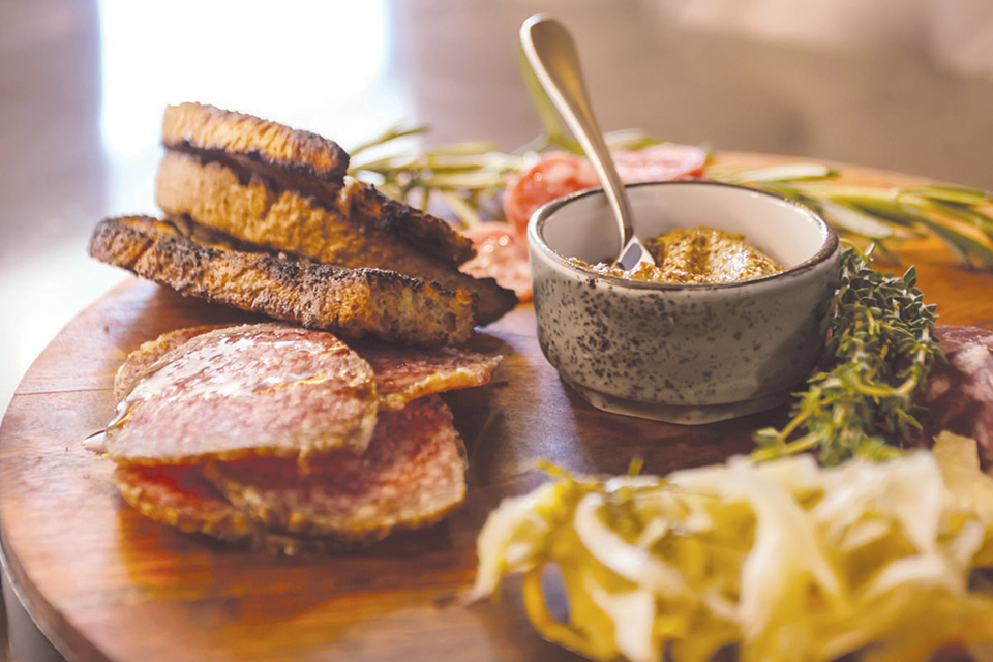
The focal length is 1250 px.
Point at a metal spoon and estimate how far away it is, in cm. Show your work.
Pixel: (580, 118)
Edge pixels: (535, 14), (640, 263)
Span in the image = sqrt((640 - 535)^2 + (263 - 14)^2) = 270 px
True span ≈ 7.9 cm
Depth = focal length * true span / span in the image = 1250 * 7.9 / 270 = 36.6 cm
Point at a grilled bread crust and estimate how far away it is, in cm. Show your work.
Pixel: (288, 284)
Edge pixels: (92, 241), (471, 328)
Span in the image = sqrt((471 - 92)^2 + (328 - 241)^2) = 389 px
True span ≈ 9.6 cm
Depth = focal length * true span / span in the image = 1250 * 9.6 / 389 = 30.8 cm
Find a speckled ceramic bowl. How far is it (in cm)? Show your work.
Pixel: (683, 321)
Edge pixels: (534, 299), (825, 308)
Span in the image = sqrt((825 - 534)^2 + (308 - 299)^2) = 291 px
True span ≈ 6.8 cm
Depth = focal length * true span / span in the image = 1250 * 6.8 / 291 = 29.2 cm
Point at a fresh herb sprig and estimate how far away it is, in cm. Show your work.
Pixel: (862, 370)
Edge pixels: (822, 461), (911, 267)
Span in the image = sqrt((911 - 822)^2 + (461 - 267)^2) = 213 px
True span ≈ 4.6 cm
Depth = focal length * true span / span in the image = 1250 * 4.6 / 213 = 27.0 cm
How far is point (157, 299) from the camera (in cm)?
37.3
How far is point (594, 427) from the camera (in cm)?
30.0
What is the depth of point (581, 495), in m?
0.234
